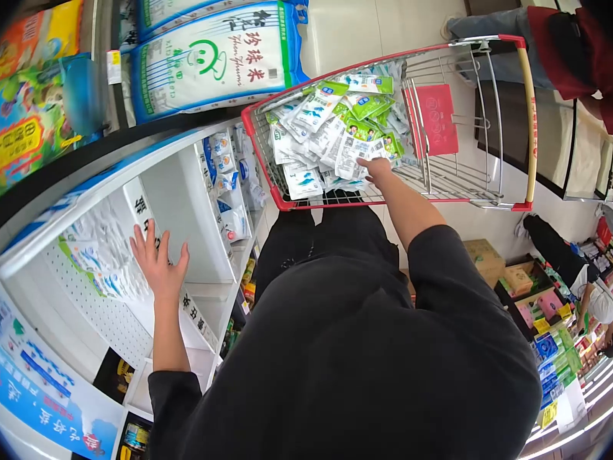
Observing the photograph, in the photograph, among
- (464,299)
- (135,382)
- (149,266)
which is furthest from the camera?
(135,382)

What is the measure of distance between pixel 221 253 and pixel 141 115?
61.7cm

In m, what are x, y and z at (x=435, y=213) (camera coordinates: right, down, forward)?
(0.232, -0.030, 0.378)

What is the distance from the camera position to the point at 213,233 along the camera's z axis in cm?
78.6

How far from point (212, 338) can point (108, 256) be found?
0.408m

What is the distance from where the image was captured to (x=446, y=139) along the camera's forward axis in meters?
0.602

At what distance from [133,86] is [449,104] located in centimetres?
108.0

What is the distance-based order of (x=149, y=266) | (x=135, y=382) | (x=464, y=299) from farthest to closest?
(x=135, y=382)
(x=149, y=266)
(x=464, y=299)

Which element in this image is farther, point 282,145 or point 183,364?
point 282,145

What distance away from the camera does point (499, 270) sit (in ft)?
4.554

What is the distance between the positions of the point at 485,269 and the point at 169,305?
1.889 meters

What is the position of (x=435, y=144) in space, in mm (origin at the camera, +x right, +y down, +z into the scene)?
(403, -269, 624)

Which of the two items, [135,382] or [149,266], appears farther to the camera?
[135,382]

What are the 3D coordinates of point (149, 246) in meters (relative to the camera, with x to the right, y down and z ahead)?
(-0.317, 0.032, 0.398)

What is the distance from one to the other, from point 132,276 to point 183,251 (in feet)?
0.513

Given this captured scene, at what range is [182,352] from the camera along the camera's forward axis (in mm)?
410

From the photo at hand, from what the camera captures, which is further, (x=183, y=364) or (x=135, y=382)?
(x=135, y=382)

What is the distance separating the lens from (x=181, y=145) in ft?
1.787

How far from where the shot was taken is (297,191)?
774 millimetres

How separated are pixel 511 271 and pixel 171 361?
2.603m

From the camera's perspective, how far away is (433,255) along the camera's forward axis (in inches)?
12.15

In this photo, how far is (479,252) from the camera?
4.699 ft

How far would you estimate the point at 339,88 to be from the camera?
0.629m
